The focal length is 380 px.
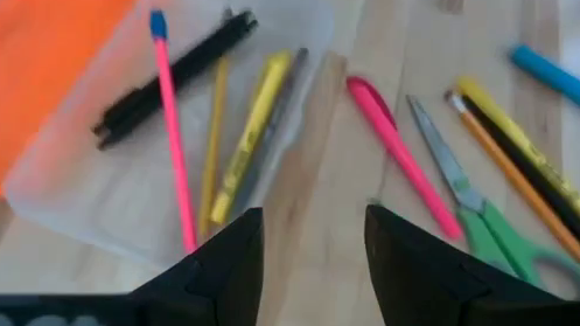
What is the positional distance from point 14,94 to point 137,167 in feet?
0.34

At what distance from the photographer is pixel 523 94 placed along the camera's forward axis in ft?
1.02

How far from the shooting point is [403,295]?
8.1cm

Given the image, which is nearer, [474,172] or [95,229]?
[95,229]

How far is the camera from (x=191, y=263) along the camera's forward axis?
0.07 m

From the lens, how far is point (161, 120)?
26.1cm

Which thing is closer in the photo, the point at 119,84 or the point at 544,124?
the point at 119,84

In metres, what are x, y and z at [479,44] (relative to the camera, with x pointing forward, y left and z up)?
(0.325, -0.163, 0.102)

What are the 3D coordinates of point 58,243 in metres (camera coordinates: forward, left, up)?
(0.226, 0.141, -0.049)

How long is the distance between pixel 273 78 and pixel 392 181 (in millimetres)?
112

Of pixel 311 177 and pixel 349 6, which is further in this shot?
pixel 349 6

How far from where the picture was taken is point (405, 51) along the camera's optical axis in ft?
1.03

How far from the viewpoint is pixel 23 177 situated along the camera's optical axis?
0.20 meters

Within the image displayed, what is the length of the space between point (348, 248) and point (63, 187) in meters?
0.18

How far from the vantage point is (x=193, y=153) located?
0.26 metres

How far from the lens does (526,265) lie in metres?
0.24

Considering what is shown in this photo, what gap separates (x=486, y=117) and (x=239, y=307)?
27.7cm

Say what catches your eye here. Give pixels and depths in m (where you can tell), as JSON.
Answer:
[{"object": "pink marker", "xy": [403, 155], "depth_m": 0.267}, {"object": "clear tray", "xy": [159, 120]}]
